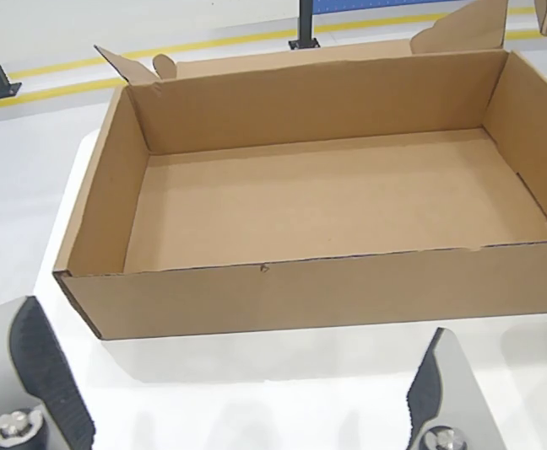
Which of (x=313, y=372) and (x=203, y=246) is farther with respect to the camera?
(x=203, y=246)

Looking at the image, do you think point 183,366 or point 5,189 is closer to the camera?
point 183,366

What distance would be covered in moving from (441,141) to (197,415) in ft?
1.043

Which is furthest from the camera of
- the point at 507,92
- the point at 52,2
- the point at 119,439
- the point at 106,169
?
the point at 52,2

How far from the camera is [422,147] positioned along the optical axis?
39.2cm

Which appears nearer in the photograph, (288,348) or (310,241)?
(288,348)

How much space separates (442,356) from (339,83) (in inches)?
12.17

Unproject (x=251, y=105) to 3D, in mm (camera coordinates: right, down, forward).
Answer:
(-20, -101, 377)

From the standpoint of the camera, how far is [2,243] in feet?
3.684

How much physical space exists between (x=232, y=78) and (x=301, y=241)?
153mm

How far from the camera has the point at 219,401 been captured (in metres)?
0.215

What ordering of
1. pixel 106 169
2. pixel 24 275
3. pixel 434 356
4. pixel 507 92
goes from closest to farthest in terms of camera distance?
pixel 434 356 → pixel 106 169 → pixel 507 92 → pixel 24 275

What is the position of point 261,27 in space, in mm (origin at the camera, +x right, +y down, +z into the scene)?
(-67, -922, 2122)

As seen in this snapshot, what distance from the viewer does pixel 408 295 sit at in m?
0.237

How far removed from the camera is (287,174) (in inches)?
14.40

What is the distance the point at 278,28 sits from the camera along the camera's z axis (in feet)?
6.998

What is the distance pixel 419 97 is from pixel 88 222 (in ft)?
0.984

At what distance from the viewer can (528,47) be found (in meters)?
2.124

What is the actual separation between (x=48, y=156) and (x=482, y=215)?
1528mm

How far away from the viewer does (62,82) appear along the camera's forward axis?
1904 mm

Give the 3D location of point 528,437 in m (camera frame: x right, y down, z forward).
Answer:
(0.133, 0.109, 0.206)

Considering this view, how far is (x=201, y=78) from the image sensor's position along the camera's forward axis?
0.356 meters

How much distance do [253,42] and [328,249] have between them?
2048 millimetres
